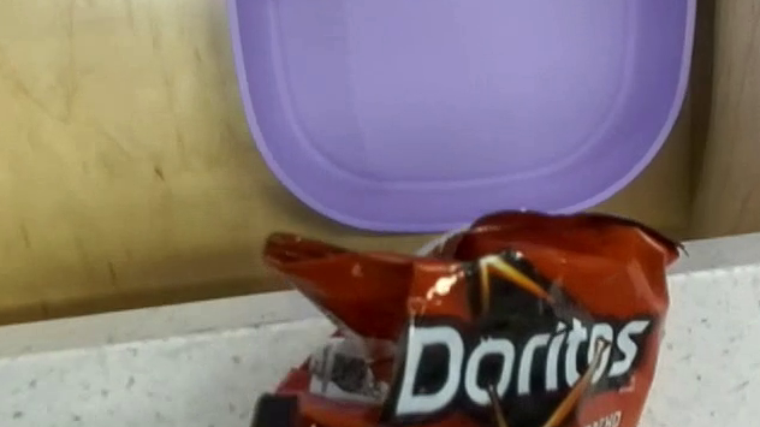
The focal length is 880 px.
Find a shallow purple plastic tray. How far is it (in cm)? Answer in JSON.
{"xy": [463, 29], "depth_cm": 37.1}
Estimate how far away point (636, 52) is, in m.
0.369
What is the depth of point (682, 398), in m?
0.277
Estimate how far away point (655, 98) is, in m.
0.364
